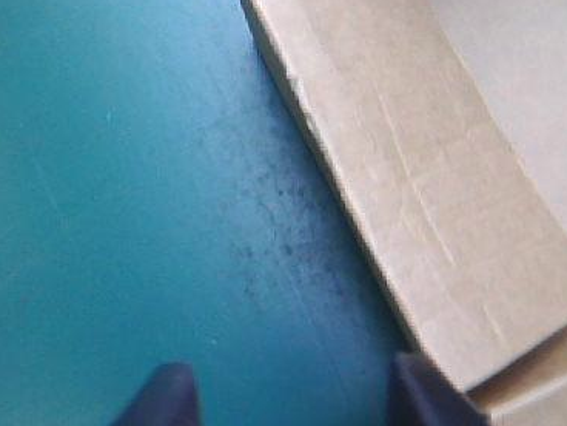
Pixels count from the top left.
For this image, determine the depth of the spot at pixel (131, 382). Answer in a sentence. I'd say 35.1 cm.
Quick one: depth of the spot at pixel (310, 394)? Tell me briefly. Around 34.5 cm.
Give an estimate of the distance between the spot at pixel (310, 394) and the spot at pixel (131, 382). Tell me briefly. Straight line: 8.2 cm.
